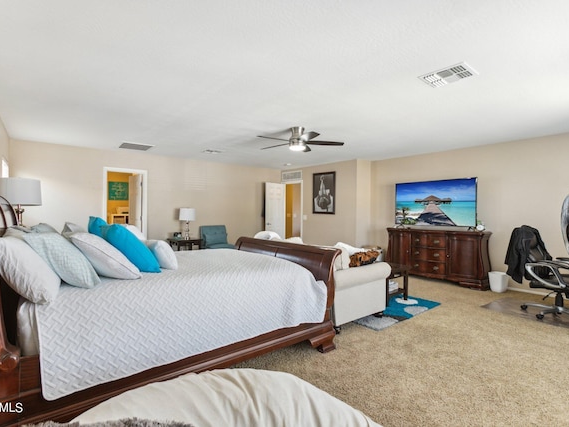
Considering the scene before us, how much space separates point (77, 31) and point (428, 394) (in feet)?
10.9

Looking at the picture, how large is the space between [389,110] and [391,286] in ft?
7.13

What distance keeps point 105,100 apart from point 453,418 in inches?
156

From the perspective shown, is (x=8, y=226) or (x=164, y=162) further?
(x=164, y=162)

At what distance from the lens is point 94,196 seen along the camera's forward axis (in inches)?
221

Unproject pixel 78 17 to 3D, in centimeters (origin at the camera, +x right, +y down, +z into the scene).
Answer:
(-126, -120, 182)

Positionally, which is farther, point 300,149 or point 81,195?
point 81,195

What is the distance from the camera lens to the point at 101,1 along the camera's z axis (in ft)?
5.55

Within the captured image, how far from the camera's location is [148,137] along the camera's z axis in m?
4.77

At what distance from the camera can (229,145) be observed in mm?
5344

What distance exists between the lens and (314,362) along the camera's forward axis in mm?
2441

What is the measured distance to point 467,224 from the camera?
5.42 m

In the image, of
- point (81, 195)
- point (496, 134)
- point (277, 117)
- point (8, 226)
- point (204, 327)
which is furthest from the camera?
point (81, 195)

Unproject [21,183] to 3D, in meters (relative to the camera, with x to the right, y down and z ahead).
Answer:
(-2.64, -0.30, 2.96)

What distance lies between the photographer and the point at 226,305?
1.99 m

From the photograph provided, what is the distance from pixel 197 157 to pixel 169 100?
341 cm

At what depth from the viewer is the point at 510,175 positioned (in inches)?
201

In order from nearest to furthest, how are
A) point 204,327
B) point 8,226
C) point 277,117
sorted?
point 204,327
point 8,226
point 277,117

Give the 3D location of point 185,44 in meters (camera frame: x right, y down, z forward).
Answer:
(-0.70, -1.20, 2.14)

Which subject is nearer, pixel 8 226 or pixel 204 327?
pixel 204 327

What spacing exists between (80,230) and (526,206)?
5.95 meters

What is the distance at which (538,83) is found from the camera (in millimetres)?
2830

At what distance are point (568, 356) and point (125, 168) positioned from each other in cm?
677
